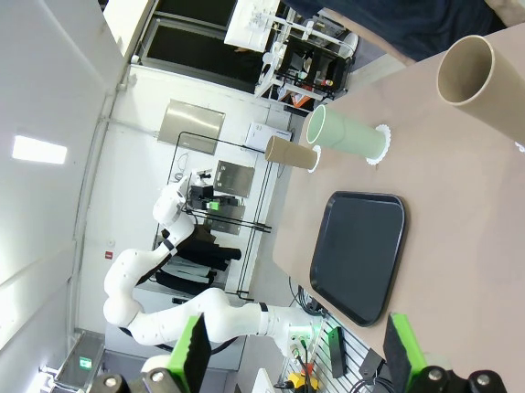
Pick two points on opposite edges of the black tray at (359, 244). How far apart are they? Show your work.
Actual span ≈ 26.5 cm
Edge pixels: (343, 311), (371, 193)
Span in pixels = √((371 − 343)² + (311 − 193)²) = 121 px
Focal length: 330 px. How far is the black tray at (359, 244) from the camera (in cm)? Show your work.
Depth = focal length × actual span ÷ span in pixels = 330 × 26.5 ÷ 121 = 72.3 cm
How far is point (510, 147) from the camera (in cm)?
36.5
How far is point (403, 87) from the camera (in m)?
0.642
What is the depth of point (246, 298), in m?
4.780
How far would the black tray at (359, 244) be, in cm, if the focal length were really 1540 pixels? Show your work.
Depth = focal length × actual span ÷ span in pixels = 1540 × 26.5 ÷ 121 = 337.3 cm
